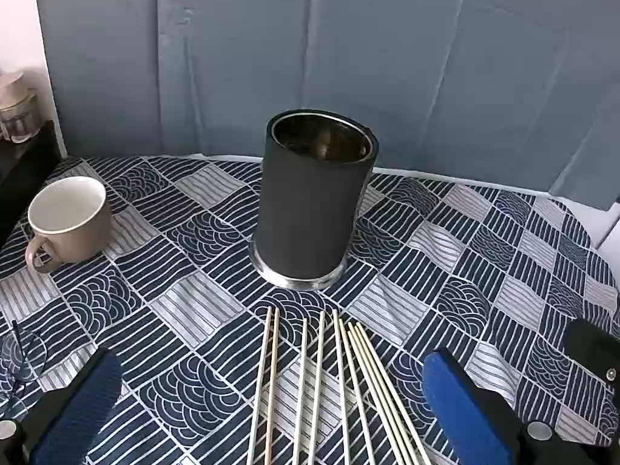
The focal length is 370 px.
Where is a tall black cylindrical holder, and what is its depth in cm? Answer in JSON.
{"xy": [313, 186], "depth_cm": 32.7}
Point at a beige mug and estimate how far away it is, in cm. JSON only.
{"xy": [84, 227], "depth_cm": 36.8}
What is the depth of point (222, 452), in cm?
28.5
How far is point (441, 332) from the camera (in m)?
0.388
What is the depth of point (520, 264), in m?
0.477
